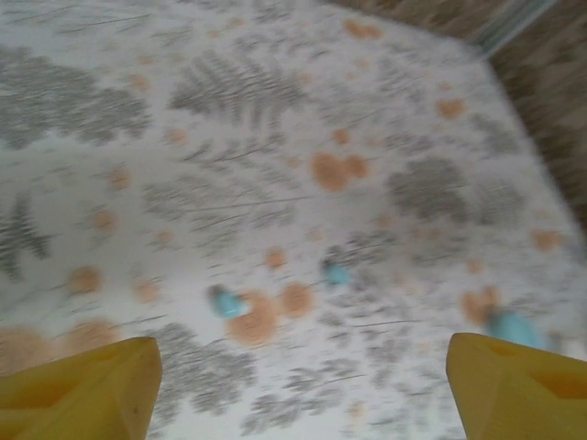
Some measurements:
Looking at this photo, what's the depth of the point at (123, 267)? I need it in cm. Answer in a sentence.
Its depth is about 24.3 cm.
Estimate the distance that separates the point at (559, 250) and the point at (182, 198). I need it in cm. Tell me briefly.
approx 55.7 cm
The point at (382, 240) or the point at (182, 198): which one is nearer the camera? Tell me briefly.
Going with the point at (182, 198).
